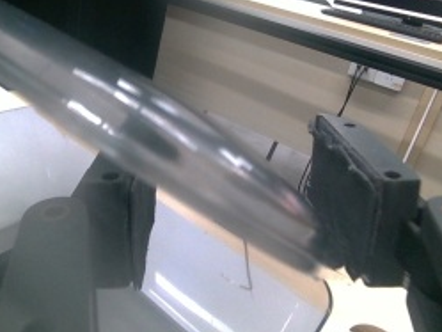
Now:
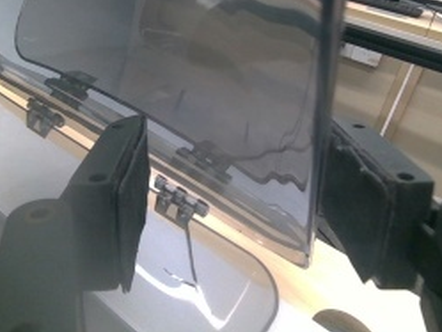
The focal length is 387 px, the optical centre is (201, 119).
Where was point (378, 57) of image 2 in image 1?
[402, 82]
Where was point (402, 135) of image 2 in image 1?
[425, 161]
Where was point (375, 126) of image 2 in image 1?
[398, 151]
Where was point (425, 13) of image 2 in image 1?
out of view
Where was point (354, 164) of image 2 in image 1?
on the gripper
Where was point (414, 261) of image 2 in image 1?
on the gripper
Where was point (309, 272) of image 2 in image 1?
[342, 290]
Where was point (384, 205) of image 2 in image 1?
on the gripper
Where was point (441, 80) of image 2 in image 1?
out of view
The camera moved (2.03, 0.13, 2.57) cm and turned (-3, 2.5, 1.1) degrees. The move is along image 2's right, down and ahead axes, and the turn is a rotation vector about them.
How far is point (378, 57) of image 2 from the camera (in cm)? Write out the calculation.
In image 1: (402, 82)
Lens distortion: small
Without the rotation = (402, 82) rotated by (3, -2.5, -1.1) degrees = (381, 59)
Shift in x = 381 - 378 = 3 px, too small to triangulate
Depth by eye ~ 118.5 cm
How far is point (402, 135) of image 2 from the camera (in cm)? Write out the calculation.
In image 1: (425, 161)
Lens distortion: small
Without the rotation = (425, 161) rotated by (3, -2.5, -1.1) degrees = (403, 136)
Shift in x = 403 - 402 = 1 px, too small to triangulate
Depth by eye ~ 125.1 cm
